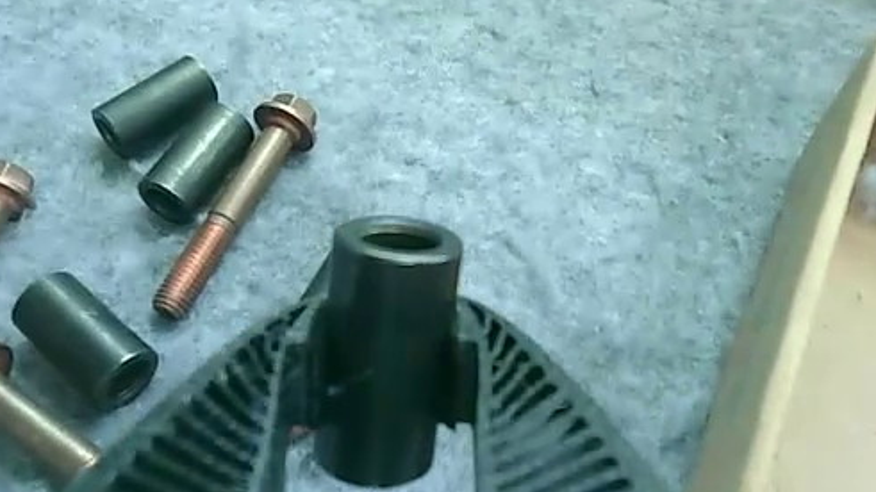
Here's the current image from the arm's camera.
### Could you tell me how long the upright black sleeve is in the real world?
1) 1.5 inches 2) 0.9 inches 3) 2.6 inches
1)

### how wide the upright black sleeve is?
0.8 inches.

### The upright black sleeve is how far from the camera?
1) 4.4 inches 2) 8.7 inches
1)

